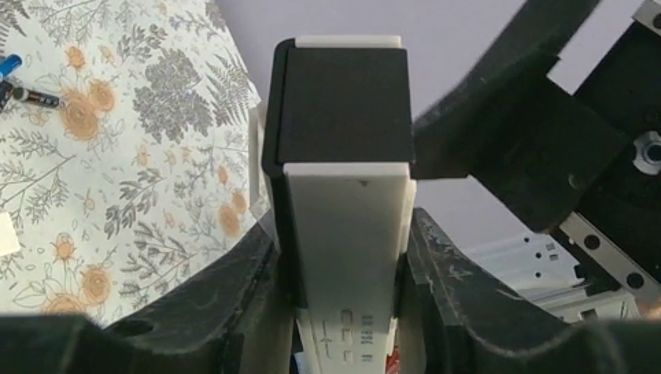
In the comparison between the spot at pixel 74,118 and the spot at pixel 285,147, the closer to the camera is the spot at pixel 285,147.
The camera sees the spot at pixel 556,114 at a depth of 22.0 centimetres.
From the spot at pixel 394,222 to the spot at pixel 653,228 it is 15.9 centimetres.
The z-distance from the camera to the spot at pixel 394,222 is 9.9 centimetres.
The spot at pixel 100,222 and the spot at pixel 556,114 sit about 38.2 centimetres from each other.
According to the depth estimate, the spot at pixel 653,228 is 21.3 centimetres from the camera.
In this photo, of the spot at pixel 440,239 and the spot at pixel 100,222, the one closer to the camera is the spot at pixel 440,239.
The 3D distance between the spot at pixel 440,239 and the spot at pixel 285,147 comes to 4.0 centimetres.
